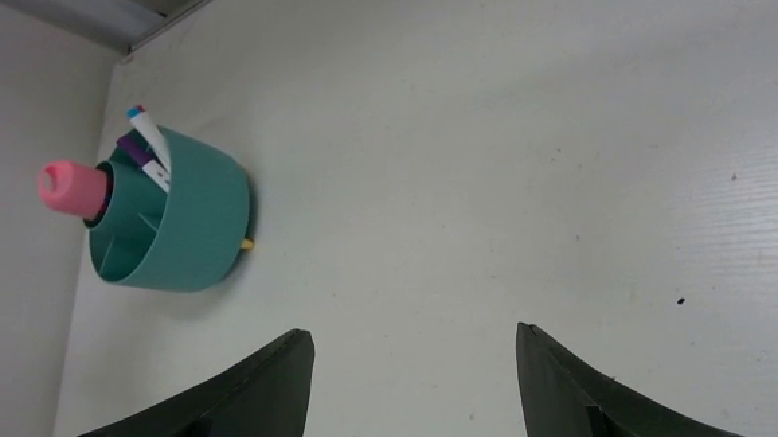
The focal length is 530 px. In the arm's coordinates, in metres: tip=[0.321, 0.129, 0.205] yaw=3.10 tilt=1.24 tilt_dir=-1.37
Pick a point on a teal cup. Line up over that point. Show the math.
Teal cup: at (175, 240)
Spot straight below the gripper: (620, 379)
Offset right in the image ≈ -0.320 m
Offset up in the image ≈ 0.127 m
Image right, in the arm's axes = (cos(yaw), sin(yaw)) = (cos(3.10), sin(3.10)) = (-0.999, 0.042)
Image up, in the arm's axes = (-sin(yaw), cos(yaw)) = (-0.042, -0.999)
Move = offset right × image right + offset up × image up = -0.320 × (-0.999, 0.042) + 0.127 × (-0.042, -0.999) = (0.314, -0.140) m
New position = tip + move = (0.321, 0.129) + (0.314, -0.140) = (0.635, -0.011) m
Length of the move = √(0.314² + (-0.140)²) = 0.344 m
Lined up already (within 0.02 m)? 0.344 ≥ 0.02, so no
